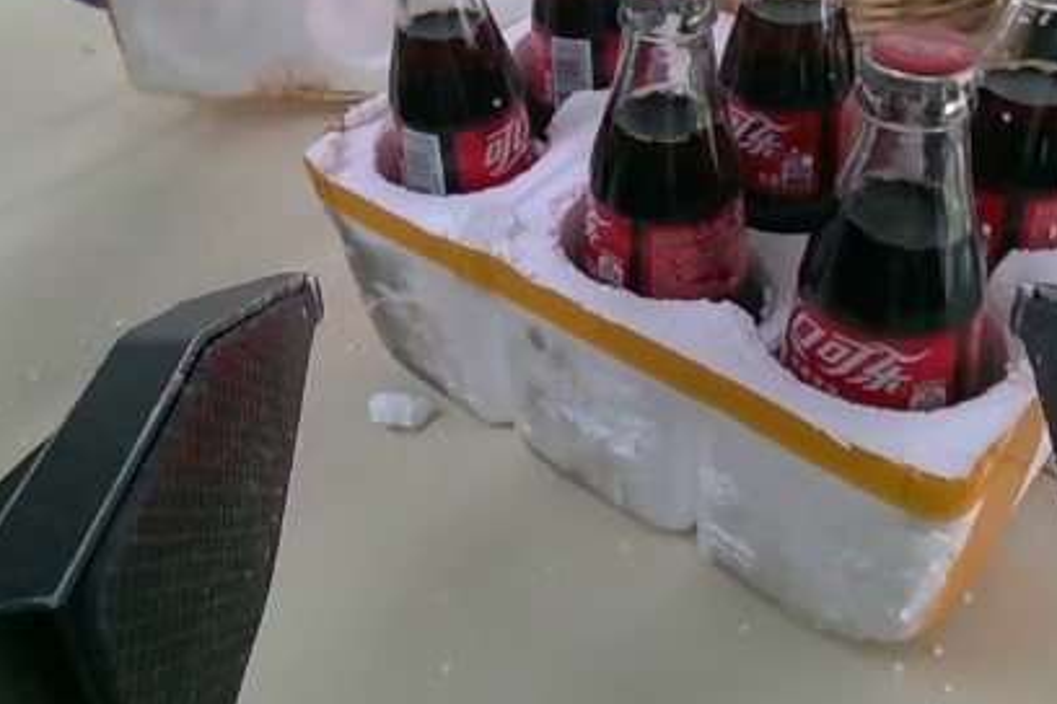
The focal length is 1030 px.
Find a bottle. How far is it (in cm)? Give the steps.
Location: (454, 81)
Edge pixels: (392, 54), (498, 33)
Size in pixels = √((498 − 392)² + (54 − 33)²) = 108 px
Physical size ≈ 3.6 cm
Depth = focal length × physical size / size in pixels = 1030 × 3.6 / 108 = 34.3 cm
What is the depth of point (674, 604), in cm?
33.3
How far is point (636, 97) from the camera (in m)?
0.28
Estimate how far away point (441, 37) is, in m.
0.33
